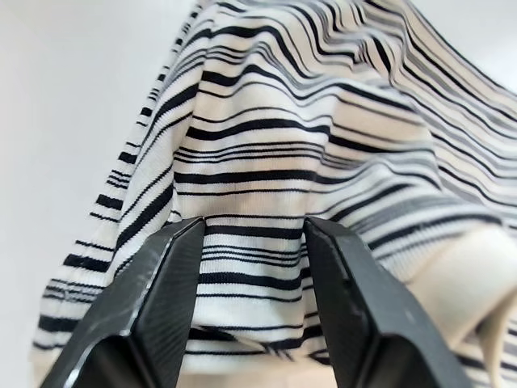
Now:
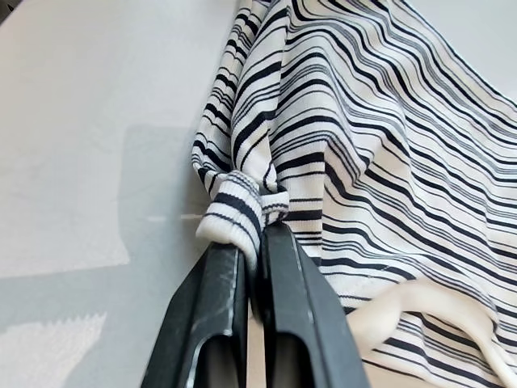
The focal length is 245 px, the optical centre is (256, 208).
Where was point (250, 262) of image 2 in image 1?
moved
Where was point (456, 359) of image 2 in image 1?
out of view
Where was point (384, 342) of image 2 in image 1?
out of view
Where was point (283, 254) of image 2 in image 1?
on the gripper
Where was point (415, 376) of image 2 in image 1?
out of view
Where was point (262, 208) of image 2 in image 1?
moved
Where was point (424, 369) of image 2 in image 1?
out of view
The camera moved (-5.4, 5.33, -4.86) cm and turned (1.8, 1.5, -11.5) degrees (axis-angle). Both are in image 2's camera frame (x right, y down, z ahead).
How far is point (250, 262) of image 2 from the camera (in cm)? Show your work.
Same point in image 1: it moved, so can't triangulate
Depth ~ 7.0 cm
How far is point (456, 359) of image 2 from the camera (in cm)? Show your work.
Same point in image 1: out of view, so can't triangulate
Depth ~ 14.3 cm
